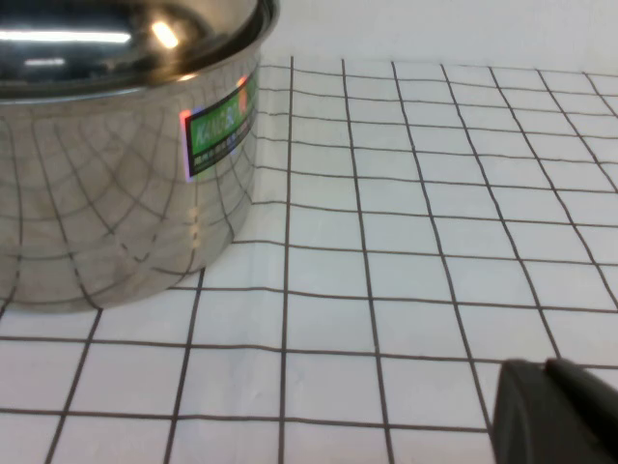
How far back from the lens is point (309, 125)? Point (309, 125) is at a depth of 45.6 cm.
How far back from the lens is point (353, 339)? Point (353, 339) is at a depth of 30.4 cm.
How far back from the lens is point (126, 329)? Point (126, 329) is at a depth of 29.4 cm.
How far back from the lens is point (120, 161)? Point (120, 161) is at a depth of 24.8 cm.
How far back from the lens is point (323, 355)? Point (323, 355) is at a depth of 29.5 cm.
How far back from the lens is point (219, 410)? Point (219, 410) is at a depth of 26.6 cm.
